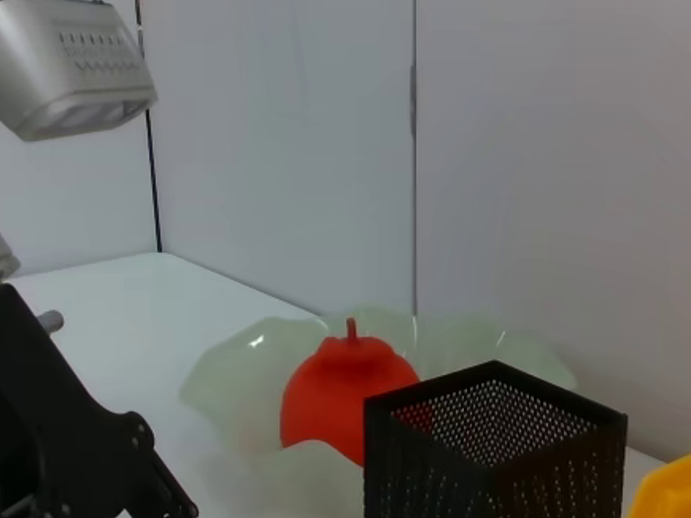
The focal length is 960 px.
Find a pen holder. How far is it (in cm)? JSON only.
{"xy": [494, 475], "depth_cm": 31.9}
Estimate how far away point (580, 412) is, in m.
0.37
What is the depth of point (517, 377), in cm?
40.1
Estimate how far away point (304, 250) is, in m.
0.82
